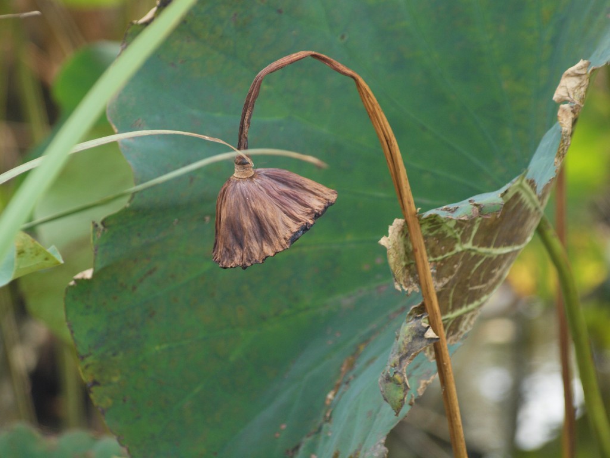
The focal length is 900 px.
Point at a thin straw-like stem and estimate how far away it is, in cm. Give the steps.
Position in the image: (168, 178)
Endpoints: (21, 226), (316, 158)
Apparent size = √((316 - 21)² + (226 - 158)²) = 303 px
Physical size ≈ 21.0 cm
Distance from the camera = focal length × physical size / apparent size = 900 × 21.0 / 303 = 62.4 cm
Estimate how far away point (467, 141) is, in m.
0.770
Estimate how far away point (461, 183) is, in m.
0.779
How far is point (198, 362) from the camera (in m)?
0.723
